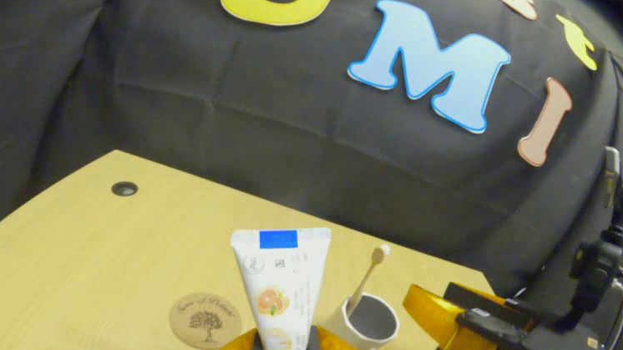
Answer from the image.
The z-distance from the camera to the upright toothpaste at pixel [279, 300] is 3.5 inches.
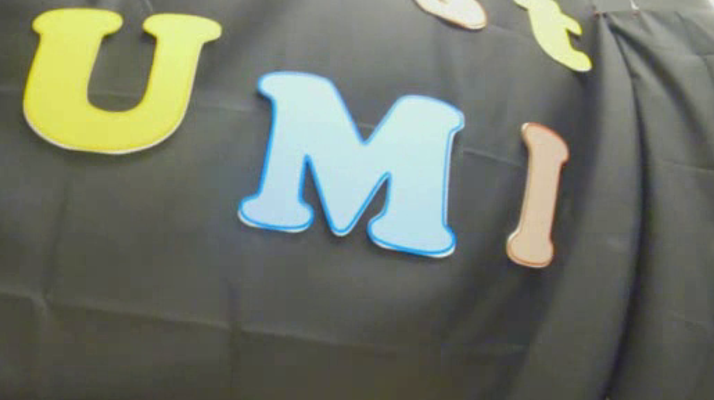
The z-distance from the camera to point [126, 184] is 28.9 inches.
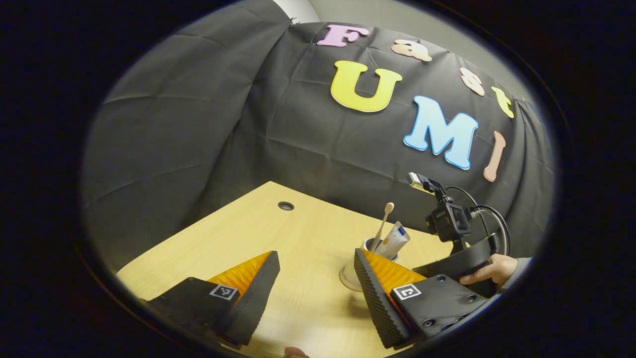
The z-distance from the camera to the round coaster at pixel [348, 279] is 12.1 inches.
